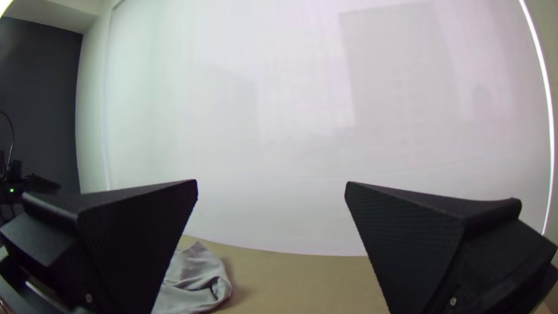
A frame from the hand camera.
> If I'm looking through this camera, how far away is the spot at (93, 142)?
1.116 metres
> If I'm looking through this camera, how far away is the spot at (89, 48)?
1.151 metres
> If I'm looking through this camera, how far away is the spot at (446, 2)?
0.404 metres
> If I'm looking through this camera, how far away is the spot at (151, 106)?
0.832 metres
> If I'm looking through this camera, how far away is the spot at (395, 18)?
0.471 metres
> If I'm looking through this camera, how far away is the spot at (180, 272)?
0.474 metres
